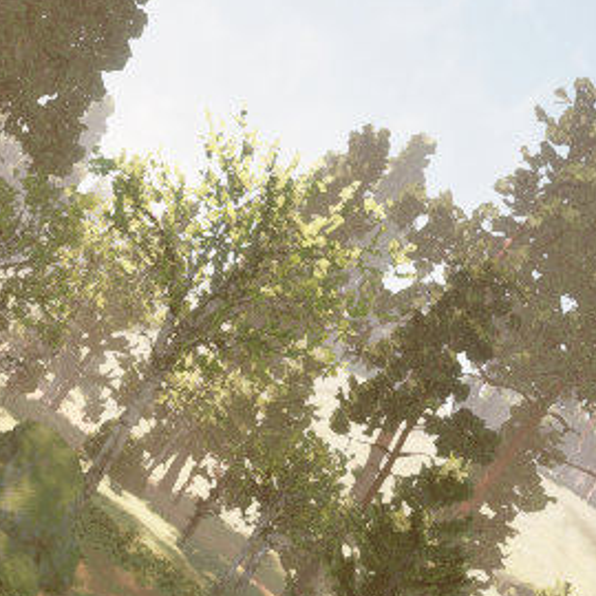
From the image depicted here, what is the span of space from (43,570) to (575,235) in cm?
4948

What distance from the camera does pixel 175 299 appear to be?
33741 mm

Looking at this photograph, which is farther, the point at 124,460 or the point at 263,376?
the point at 124,460

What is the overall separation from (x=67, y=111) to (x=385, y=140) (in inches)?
1544

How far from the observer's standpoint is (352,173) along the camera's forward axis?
67983mm

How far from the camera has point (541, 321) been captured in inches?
2136

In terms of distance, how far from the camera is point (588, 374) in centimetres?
5583

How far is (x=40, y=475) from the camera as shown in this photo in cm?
3056

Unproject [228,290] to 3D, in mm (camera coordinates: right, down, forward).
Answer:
(-3979, -489, 37969)

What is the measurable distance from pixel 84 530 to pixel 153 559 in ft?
12.9

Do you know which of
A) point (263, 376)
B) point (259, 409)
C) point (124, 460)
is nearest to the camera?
point (263, 376)

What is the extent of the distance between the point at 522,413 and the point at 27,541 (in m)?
46.1

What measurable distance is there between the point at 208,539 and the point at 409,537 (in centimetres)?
2630

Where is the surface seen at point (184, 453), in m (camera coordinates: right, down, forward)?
(-10.66, 13.96, 63.66)

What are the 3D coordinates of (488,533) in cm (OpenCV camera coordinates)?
(1479, 1871, 5991)

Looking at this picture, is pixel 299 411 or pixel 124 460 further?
pixel 299 411

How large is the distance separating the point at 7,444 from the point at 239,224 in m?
15.7

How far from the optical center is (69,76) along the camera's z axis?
124 ft

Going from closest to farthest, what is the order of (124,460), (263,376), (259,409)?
(263,376) → (124,460) → (259,409)

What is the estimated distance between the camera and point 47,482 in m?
30.5

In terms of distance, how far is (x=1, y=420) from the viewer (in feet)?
138

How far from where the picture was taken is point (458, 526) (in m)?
34.4

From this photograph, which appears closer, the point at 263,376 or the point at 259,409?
the point at 263,376
